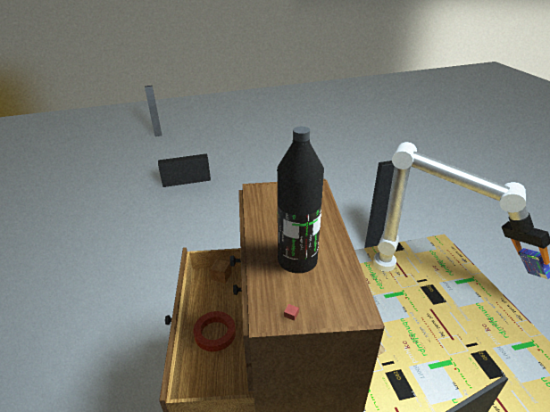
Q: Depth of the bottle at (299, 204) from the viewer? Answer in cm. Spell it out.
A: seventy-two centimetres
Q: Could you estimate how far point (148, 234) is from the camera? Answer in cm. Spell it out.
A: two hundred seventy-three centimetres
Q: distance from camera to the cube at (220, 271)? Answer in cm. Spell it out.
A: one hundred nineteen centimetres
Q: Work out how far the box at (535, 263) is from the camera's viewpoint. Answer in cm. Spell it out.
A: one hundred thirty centimetres
Q: the depth at point (196, 338)? Answer in cm. Spell it out.
A: one hundred two centimetres
